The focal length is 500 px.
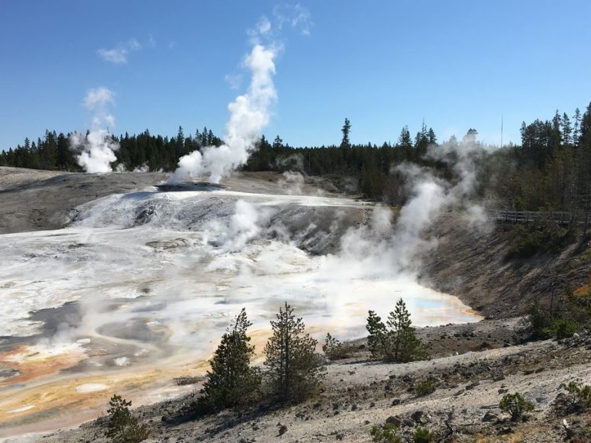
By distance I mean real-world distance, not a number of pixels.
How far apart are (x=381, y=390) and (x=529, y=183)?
45747mm

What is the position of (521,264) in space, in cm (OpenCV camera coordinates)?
(1454, 281, 3295)

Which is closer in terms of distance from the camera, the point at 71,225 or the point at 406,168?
the point at 71,225

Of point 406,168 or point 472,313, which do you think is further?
point 406,168

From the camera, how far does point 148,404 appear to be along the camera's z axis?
51.8 ft

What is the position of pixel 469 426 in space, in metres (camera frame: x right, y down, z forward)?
(2.78, 3.29, 8.16)

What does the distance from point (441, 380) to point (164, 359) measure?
39.6ft

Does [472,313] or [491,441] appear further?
[472,313]

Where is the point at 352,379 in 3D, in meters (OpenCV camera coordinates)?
(1.66, 4.67, 14.85)

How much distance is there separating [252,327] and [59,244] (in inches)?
947

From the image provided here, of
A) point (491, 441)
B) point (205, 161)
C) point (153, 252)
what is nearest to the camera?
point (491, 441)

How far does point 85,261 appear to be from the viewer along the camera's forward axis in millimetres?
38167

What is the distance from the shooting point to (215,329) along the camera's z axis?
2472 cm

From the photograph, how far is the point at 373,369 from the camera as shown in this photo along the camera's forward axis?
15.8 m

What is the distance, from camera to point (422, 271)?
123ft

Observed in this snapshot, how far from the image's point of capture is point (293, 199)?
191 feet

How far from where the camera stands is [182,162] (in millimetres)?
68076

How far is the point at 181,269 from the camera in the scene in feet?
125

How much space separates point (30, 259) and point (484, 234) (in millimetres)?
34992

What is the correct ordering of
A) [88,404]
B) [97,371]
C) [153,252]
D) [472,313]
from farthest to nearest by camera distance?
[153,252], [472,313], [97,371], [88,404]

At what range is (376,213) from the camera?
49.0 m

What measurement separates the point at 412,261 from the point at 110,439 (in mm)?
30687

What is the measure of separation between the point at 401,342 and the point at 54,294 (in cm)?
2277
